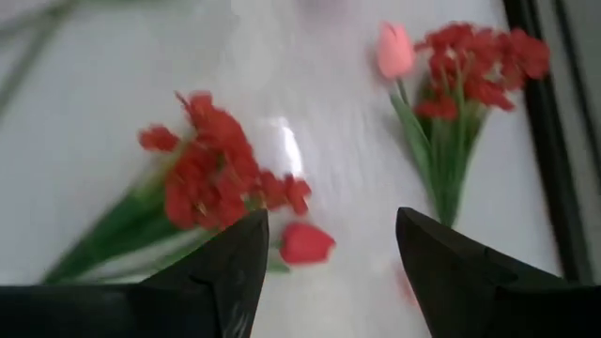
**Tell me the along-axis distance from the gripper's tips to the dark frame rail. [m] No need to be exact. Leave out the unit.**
0.22

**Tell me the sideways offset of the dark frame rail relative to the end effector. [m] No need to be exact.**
right 0.25

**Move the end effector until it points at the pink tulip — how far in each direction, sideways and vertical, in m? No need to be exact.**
right 0.07 / up 0.06

